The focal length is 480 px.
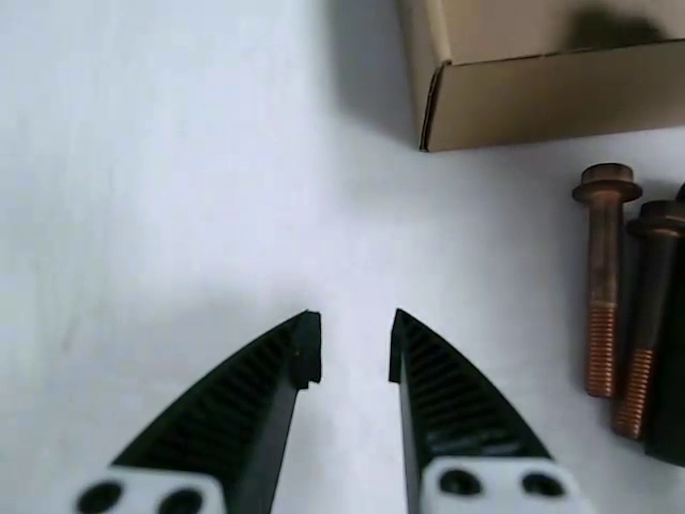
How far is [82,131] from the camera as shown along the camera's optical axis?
0.655ft

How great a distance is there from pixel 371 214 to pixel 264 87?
0.236 ft

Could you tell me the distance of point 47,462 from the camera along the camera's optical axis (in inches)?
6.39

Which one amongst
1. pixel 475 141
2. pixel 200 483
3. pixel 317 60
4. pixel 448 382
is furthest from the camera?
pixel 317 60

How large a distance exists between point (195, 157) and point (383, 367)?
109 mm

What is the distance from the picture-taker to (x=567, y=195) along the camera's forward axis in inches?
6.94

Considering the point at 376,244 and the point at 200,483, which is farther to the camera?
the point at 376,244

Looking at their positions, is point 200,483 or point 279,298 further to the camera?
point 279,298

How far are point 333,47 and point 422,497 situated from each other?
17.9 centimetres

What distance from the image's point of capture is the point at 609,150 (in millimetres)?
180

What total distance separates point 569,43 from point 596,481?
156mm

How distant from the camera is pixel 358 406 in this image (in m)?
0.160

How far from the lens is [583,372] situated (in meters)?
0.158

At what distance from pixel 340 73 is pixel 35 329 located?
0.152m

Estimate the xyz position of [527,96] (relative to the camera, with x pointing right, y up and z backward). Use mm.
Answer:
(58, 50, -153)

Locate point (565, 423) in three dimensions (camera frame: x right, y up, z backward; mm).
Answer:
(71, -53, -154)

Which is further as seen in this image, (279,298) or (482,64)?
(279,298)

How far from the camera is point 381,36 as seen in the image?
0.203 metres

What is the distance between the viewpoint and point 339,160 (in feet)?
0.614

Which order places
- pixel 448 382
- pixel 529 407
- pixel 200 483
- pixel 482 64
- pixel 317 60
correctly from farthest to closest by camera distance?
pixel 317 60 > pixel 529 407 > pixel 482 64 > pixel 448 382 > pixel 200 483

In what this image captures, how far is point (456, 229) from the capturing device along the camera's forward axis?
0.175 m

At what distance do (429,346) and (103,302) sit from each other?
0.124 m

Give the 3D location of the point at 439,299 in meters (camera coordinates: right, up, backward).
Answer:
(0.033, -0.015, -0.168)
